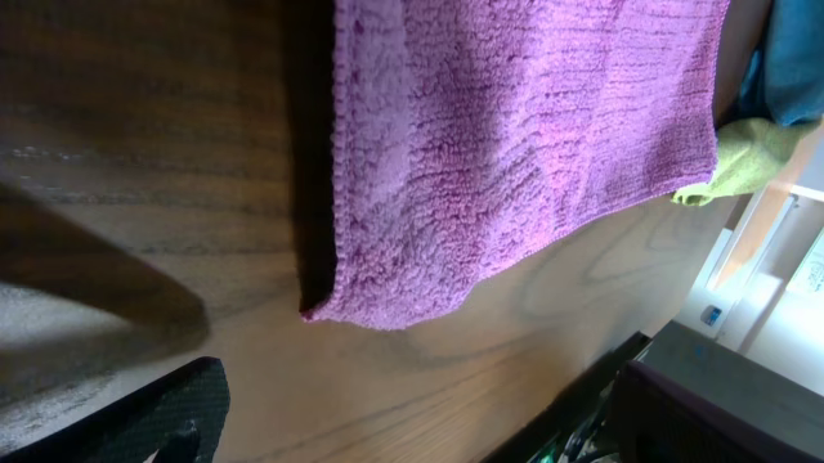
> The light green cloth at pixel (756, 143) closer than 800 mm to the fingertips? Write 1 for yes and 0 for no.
1
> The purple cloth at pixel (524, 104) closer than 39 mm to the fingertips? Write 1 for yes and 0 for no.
0
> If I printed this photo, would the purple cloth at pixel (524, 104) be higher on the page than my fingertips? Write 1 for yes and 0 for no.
1
